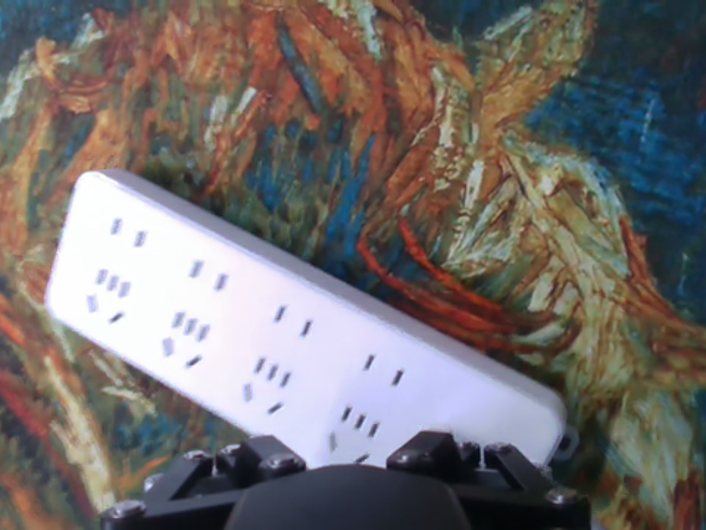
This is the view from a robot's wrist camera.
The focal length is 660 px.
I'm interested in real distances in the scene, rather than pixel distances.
The straight-line distance between the point at (x=690, y=234) and the point at (x=30, y=404) is 40.4 centimetres.
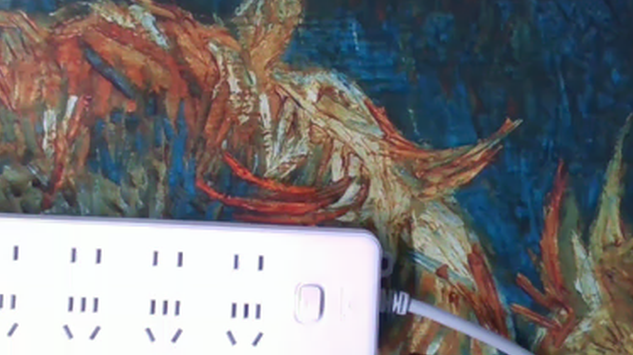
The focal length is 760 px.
The straight-line distance between the point at (x=141, y=308) and the point at (x=361, y=311) is 13.2 centimetres.
